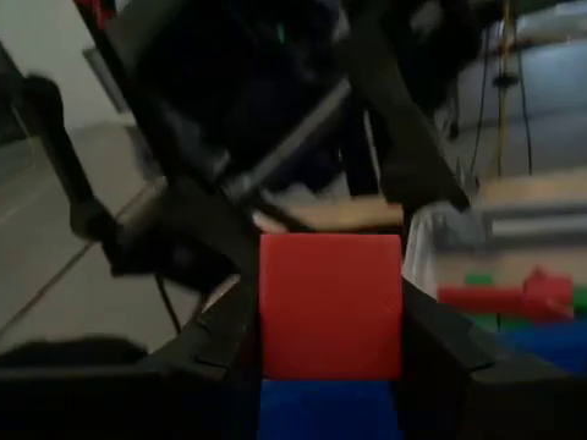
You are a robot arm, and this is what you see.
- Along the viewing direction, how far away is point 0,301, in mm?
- 2147 millimetres.
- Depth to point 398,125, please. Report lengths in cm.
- 14.5 centimetres.
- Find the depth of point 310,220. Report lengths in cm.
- 79.6 centimetres.
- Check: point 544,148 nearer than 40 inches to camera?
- No.
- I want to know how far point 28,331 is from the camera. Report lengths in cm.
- 186.1 centimetres.
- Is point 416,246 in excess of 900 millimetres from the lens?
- No.
